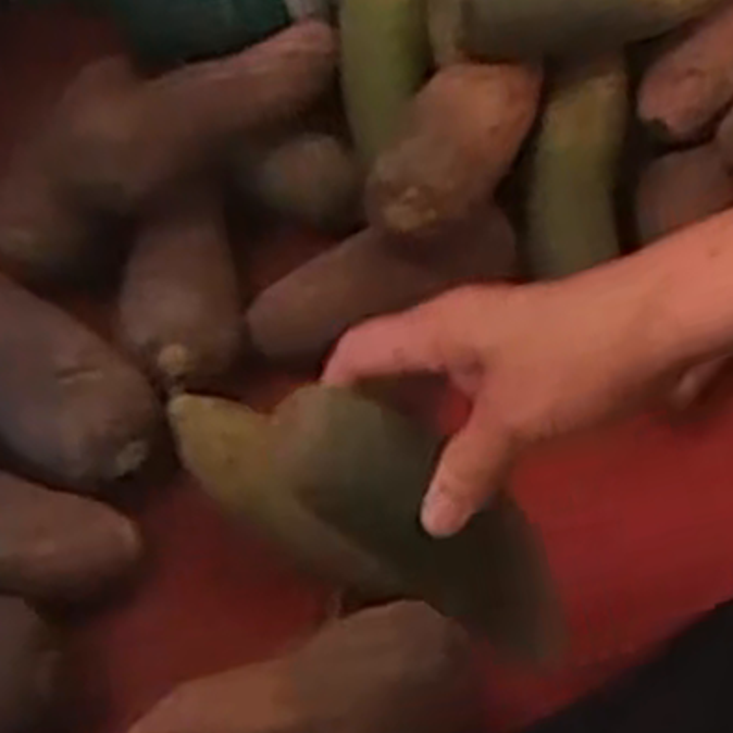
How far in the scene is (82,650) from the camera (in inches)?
29.04

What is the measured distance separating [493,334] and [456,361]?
0.02 m

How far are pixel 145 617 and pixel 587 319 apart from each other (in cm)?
35.7

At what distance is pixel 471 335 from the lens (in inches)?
19.99

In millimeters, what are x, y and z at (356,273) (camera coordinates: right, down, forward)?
(-6, -53, 832)

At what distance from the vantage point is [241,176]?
0.89 m

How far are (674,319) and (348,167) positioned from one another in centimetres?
46.9

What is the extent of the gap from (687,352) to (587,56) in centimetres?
39.6

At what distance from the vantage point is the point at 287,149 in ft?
2.96

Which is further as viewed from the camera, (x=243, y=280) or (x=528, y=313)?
(x=243, y=280)

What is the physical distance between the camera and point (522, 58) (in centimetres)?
83.5

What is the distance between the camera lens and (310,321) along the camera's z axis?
86.4 centimetres

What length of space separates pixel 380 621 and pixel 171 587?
13.3 cm

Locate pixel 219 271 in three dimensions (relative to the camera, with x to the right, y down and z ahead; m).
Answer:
(-0.087, -0.056, 0.867)

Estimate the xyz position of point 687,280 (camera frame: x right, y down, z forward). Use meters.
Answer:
(0.104, -0.028, 0.476)

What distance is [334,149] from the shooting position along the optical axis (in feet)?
3.01

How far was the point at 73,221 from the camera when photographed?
0.84m

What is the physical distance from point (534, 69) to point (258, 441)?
26.6 cm

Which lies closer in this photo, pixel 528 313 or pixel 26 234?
pixel 528 313

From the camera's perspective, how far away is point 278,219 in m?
0.90
